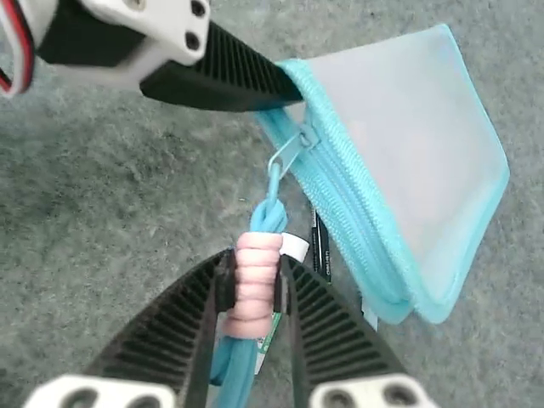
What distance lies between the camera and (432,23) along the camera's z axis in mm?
320

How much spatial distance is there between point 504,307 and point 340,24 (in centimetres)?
24.5

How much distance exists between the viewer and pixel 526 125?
0.329 m

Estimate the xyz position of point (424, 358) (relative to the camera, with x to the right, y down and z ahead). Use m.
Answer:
(0.098, 0.104, 0.260)

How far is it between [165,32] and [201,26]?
12mm

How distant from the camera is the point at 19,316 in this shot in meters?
0.204

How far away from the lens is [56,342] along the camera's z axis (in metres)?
0.207

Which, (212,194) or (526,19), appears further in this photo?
(526,19)

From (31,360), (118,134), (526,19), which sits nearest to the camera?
(31,360)

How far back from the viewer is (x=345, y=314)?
0.101 m

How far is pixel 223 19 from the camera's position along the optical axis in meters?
0.265

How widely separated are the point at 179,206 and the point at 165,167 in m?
0.025

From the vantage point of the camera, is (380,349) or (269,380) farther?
(269,380)

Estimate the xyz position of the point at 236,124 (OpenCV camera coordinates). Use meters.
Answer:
(-0.029, -0.053, 0.254)

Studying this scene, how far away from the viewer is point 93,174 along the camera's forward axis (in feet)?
0.743

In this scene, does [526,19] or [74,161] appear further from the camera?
[526,19]

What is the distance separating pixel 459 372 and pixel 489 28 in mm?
289

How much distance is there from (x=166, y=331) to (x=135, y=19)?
7.8 centimetres

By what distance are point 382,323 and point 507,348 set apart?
10.3 cm

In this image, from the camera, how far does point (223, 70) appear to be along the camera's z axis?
0.132 m

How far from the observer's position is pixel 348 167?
0.538 ft

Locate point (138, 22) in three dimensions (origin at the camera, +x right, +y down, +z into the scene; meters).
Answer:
(-0.036, -0.046, 0.098)

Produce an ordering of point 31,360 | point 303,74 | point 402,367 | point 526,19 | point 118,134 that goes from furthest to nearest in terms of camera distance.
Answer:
point 526,19 → point 118,134 → point 31,360 → point 303,74 → point 402,367
